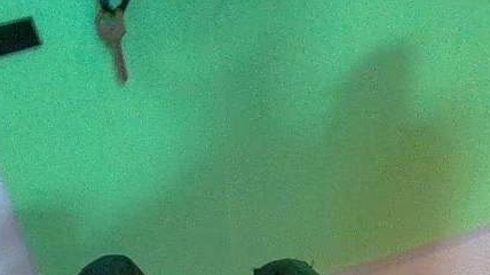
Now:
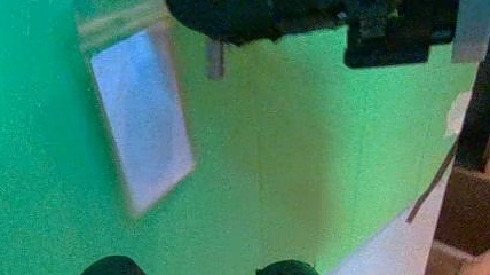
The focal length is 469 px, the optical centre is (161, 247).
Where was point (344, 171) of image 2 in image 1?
[459, 150]
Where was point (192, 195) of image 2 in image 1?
[300, 132]
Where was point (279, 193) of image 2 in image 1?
[383, 153]
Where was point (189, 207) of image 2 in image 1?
[296, 142]
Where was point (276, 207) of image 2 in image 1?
[378, 165]
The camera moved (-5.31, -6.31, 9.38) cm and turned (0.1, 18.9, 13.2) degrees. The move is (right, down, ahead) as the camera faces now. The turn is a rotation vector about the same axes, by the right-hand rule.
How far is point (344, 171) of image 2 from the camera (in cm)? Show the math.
Same point in image 1: (459, 150)
Lens distortion: small
Without the rotation = (459, 150) rotated by (-0.1, -18.9, -13.2) degrees = (250, 122)
Parallax in x = 250 - 344 = -94 px
Pixels from centre = 250 - 161 = 89 px
Depth = (focal length * move right - pixels from centre * move ahead) / parallax = (469 * (-5.31) - 89 * 9.38) / (-94) = (-2490.39 - 834.82) / (-94) = -3325.21 / (-94) = 35.4 cm
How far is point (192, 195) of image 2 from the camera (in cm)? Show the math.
Same point in image 1: (300, 132)
Lens distortion: small
Without the rotation = (300, 132) rotated by (-0.1, -18.9, -13.2) degrees = (114, 126)
Parallax in x = 114 - 192 = -78 px
Pixels from centre = 114 - 161 = -47 px
Depth = (focal length * move right - pixels from centre * move ahead) / parallax = (469 * (-5.31) - (-47) * 9.38) / (-78) = (-2490.39 - (-440.86)) / (-78) = -2049.53 / (-78) = 26.3 cm
